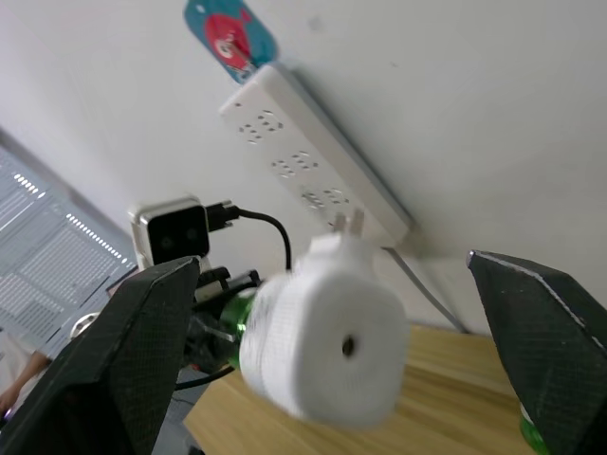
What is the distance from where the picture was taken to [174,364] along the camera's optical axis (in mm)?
83

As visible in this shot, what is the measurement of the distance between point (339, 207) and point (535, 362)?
24.8 centimetres

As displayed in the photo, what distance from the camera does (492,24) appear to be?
17.2 cm

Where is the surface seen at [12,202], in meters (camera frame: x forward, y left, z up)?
(1.297, 1.038, 0.097)

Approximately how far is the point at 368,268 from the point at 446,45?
132 mm

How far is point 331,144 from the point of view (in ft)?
0.860

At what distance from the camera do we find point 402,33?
0.199m

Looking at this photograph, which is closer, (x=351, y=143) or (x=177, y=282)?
(x=177, y=282)

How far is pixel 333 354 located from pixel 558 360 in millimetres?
69

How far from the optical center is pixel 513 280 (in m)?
0.082

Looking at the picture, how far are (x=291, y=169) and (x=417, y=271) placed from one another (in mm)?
176

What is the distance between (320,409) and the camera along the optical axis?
121 millimetres

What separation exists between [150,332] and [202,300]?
16.6cm

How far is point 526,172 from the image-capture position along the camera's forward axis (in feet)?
0.734

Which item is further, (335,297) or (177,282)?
(335,297)

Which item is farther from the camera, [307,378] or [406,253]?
[406,253]

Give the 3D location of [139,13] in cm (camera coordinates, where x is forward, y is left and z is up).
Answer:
(30.6, 13.9, 18.1)

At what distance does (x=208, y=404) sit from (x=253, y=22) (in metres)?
0.615

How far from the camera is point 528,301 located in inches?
3.02

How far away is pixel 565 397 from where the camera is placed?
2.61 inches

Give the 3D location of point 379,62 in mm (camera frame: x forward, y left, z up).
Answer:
(220, -45, 100)

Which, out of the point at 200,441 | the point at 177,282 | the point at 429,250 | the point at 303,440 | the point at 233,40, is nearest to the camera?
the point at 177,282

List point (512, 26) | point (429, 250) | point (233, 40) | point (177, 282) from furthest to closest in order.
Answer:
point (429, 250) > point (233, 40) > point (512, 26) > point (177, 282)
